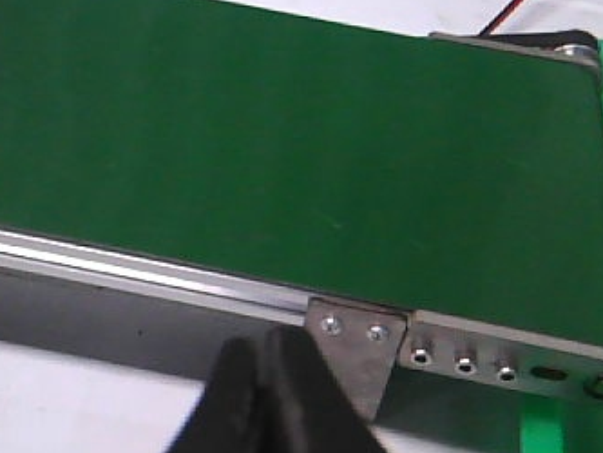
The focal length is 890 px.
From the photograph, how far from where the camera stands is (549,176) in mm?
353

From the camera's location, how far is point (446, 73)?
0.383 m

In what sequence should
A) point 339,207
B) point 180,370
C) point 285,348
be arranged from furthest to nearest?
point 180,370 > point 339,207 > point 285,348

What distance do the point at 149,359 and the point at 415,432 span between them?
4.22 inches

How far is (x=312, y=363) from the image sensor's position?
0.340 feet

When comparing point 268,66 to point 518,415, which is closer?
point 518,415

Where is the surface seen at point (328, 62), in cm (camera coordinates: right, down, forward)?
(1.2, -7.0, 37.9)

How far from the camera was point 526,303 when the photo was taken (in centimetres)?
31.1

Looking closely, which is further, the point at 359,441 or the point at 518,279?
the point at 518,279

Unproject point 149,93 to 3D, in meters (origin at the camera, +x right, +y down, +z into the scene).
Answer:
(-0.061, -0.053, 0.352)

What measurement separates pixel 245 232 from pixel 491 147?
0.111 meters

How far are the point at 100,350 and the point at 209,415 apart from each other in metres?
0.276

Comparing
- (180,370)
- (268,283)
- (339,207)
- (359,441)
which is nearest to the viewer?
(359,441)

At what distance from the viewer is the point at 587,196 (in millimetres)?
348

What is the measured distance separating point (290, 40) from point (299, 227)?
0.104 meters

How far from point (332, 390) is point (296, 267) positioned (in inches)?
8.32

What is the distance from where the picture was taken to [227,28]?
38.4cm

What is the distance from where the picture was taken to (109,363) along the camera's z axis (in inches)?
13.94

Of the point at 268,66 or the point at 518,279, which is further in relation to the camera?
the point at 268,66

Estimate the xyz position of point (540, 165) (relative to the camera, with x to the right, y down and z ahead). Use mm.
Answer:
(94, -24, 356)

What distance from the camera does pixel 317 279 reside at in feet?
1.005

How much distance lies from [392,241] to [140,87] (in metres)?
0.119

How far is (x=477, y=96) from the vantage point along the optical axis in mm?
377
